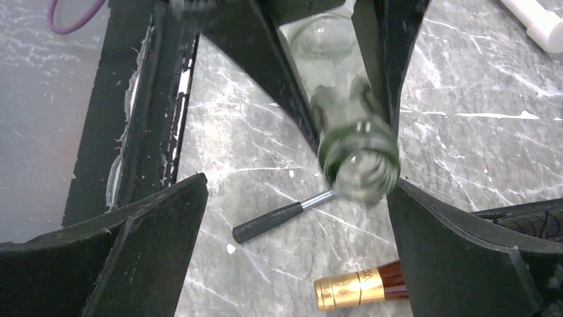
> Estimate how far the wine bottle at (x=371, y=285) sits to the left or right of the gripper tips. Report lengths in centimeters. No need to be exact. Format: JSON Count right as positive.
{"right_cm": 6}
